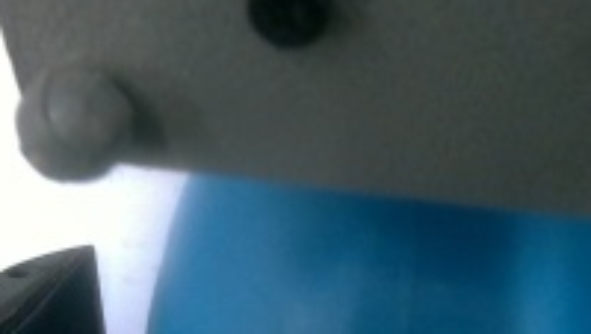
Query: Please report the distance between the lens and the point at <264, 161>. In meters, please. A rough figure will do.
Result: around 0.04 m
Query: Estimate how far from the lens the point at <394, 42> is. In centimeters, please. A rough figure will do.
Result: around 4 cm
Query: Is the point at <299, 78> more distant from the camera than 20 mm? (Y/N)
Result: Y
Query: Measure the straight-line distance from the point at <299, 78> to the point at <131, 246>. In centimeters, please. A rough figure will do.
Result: around 36 cm
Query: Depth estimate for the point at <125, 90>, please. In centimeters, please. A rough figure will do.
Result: around 4 cm
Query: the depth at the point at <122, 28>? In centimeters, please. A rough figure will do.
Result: around 4 cm
